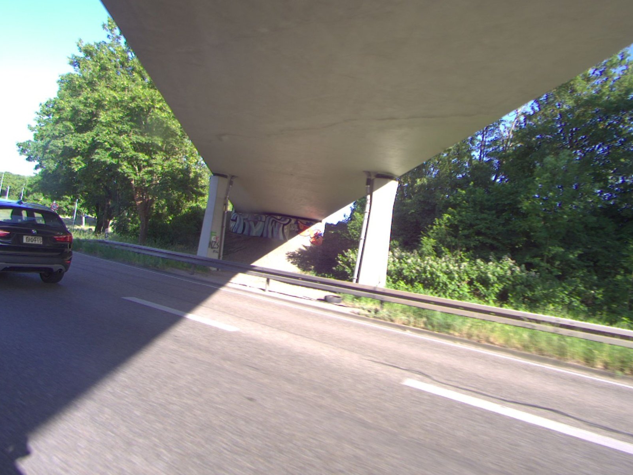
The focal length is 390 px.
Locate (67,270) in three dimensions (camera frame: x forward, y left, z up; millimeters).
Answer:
(7265, 4545, -582)

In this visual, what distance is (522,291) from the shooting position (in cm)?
1666

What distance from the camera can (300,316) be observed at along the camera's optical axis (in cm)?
891

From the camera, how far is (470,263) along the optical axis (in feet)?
62.0

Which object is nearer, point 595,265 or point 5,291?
point 5,291

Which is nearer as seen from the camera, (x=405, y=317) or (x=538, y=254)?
(x=405, y=317)

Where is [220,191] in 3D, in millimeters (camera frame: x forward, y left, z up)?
(20217, 4872, 2236)

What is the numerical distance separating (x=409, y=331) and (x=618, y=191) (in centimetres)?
2138

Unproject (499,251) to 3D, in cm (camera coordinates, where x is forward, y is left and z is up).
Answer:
(2045, -973, -72)

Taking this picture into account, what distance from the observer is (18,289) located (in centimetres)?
758

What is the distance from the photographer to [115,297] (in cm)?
807

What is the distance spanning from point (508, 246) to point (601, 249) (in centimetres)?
417

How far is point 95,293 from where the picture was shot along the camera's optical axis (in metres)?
8.14

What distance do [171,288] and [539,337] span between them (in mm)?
9024

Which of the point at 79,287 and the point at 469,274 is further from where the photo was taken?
the point at 469,274

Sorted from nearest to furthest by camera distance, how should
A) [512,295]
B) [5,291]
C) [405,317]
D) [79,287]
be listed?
1. [5,291]
2. [79,287]
3. [405,317]
4. [512,295]

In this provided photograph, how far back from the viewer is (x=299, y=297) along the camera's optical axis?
12.3 m

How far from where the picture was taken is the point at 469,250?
869 inches

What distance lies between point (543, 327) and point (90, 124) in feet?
80.1

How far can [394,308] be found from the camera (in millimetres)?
11004

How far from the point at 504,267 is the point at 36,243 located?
56.1 feet

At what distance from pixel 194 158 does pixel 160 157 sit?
12.5ft

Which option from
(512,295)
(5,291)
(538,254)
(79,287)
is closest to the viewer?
(5,291)
